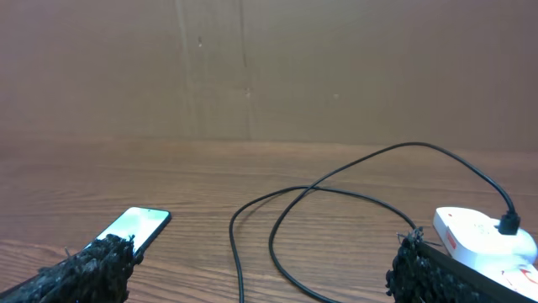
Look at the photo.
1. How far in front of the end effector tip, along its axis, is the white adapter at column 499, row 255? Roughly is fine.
12 cm
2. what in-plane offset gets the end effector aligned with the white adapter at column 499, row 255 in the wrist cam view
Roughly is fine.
right 22 cm, then down 13 cm
